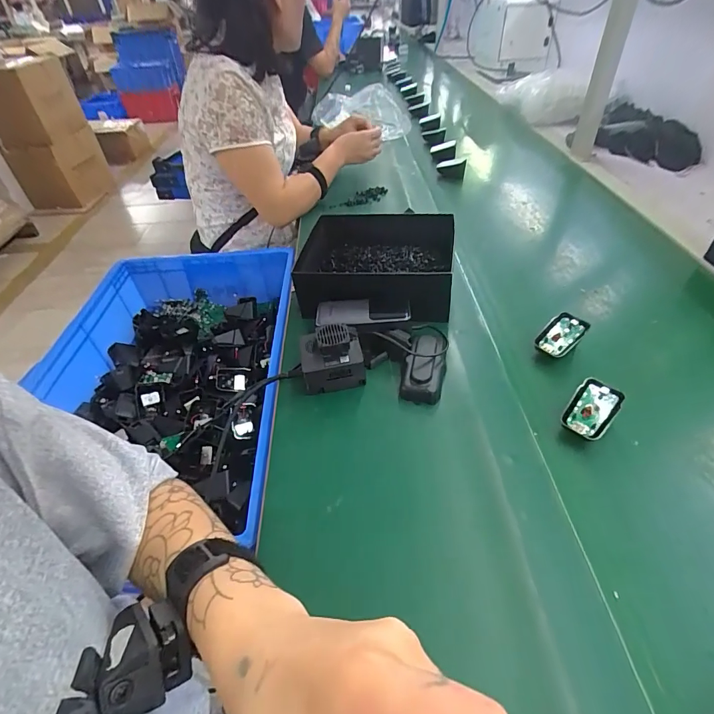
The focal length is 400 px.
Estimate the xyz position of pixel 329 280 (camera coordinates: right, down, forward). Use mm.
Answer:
(-39, -110, 576)

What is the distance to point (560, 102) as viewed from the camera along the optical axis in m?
1.307

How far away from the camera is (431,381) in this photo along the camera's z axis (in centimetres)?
49.9

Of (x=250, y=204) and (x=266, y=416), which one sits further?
(x=250, y=204)

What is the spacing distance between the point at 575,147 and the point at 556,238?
24.5 centimetres

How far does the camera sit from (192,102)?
791mm

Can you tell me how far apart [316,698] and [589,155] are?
51.11 inches

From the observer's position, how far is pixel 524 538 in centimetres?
37.3

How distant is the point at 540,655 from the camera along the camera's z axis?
31.6 centimetres

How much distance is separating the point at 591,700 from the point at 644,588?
10.7 cm

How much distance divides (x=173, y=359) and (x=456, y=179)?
2.681ft

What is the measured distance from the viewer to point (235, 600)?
21.5 centimetres

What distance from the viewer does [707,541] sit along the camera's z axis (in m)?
0.369

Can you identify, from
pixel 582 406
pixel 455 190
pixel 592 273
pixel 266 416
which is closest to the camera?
pixel 582 406

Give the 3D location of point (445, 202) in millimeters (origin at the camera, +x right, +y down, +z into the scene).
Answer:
(226, -397, 1035)

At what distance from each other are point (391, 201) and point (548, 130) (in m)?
0.836

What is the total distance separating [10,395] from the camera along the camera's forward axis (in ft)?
0.695

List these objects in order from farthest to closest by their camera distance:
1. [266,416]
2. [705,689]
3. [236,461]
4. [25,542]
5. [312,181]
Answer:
[312,181]
[236,461]
[266,416]
[705,689]
[25,542]

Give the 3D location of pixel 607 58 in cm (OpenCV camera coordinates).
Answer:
(51.5, -61.4, 82.9)

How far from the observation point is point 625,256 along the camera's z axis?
1.190m

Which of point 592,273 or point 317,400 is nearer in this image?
point 317,400

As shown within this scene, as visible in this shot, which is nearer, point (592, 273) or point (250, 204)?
point (250, 204)

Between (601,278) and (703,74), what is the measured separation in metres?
0.556
